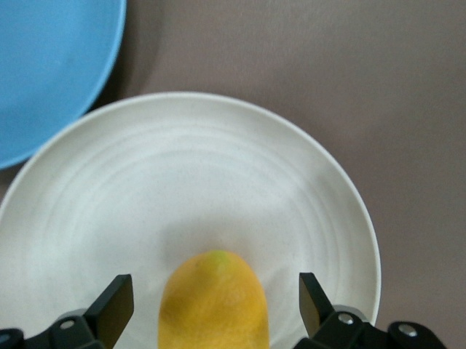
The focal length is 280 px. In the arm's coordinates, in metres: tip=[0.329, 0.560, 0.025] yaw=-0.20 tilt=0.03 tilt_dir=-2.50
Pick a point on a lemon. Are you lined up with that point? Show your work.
Lemon: pixel (212, 301)
Where the gripper would land: (216, 278)
Gap right in the picture: about 0.000 m
Gap up in the picture: about -0.003 m
Picture right, in the arm's axes = (cos(yaw), sin(yaw)) = (cos(-0.20), sin(-0.20)) = (0.980, -0.199)
Picture up, in the arm's axes = (-sin(yaw), cos(yaw)) = (0.199, 0.980)
Move = gap right * picture right + gap up * picture up = 0.000 * (0.980, -0.199) + (-0.003) * (0.199, 0.980) = (-0.001, -0.003) m
New position = tip + move = (0.329, 0.560) + (-0.001, -0.003) = (0.328, 0.557) m
Length of the move = sqrt((-0.001)^2 + (-0.003)^2) = 0.003 m
Lined up (within 0.02 m)? 0.003 < 0.02, so yes
